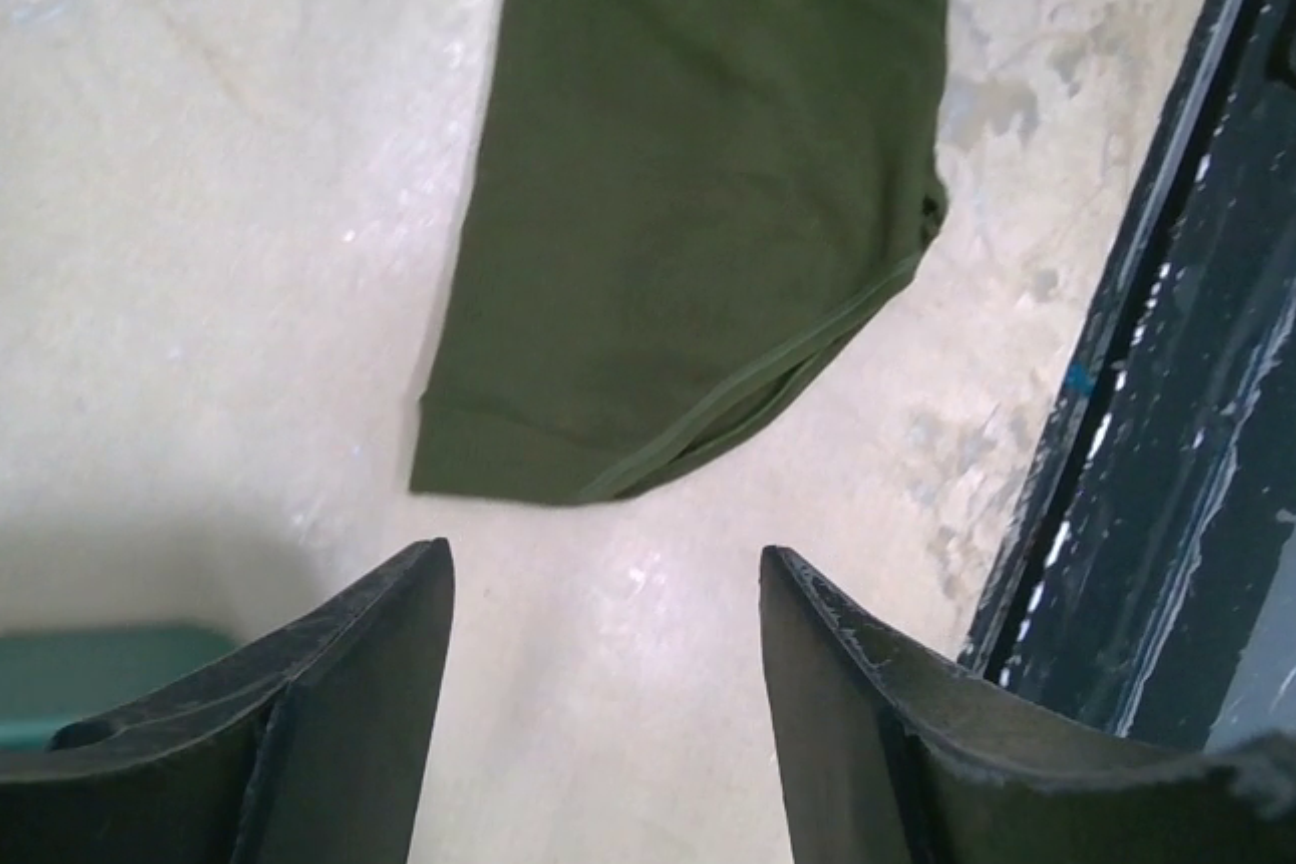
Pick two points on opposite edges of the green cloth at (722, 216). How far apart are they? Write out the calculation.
Physical size ≈ 16.1 cm
Endpoints: (469, 214), (942, 219)
Size in the image = √((942 - 469)² + (219 - 214)²) = 473 px
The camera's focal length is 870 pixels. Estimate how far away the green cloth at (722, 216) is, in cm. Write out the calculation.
Depth = focal length × physical size / size in the image = 870 × 16.1 / 473 = 29.6 cm
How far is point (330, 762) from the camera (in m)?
0.09
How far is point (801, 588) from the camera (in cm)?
11.6
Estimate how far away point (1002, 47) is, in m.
0.31
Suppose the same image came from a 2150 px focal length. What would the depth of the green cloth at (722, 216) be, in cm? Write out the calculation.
Depth = focal length × physical size / size in the image = 2150 × 16.1 / 473 = 73.2 cm
